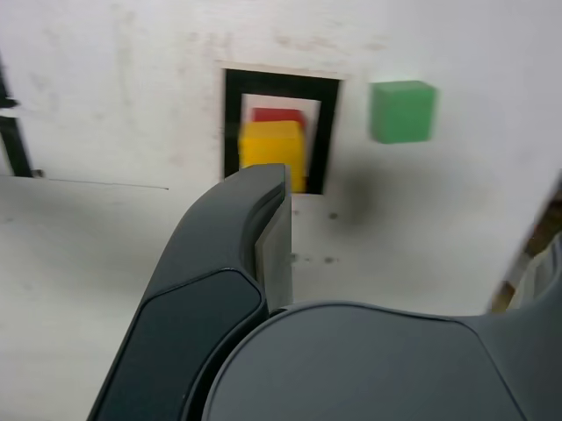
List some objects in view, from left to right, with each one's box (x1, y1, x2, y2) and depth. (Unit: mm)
red cube: [252, 108, 306, 131]; 289 mm
green cube: [371, 81, 436, 144]; 255 mm

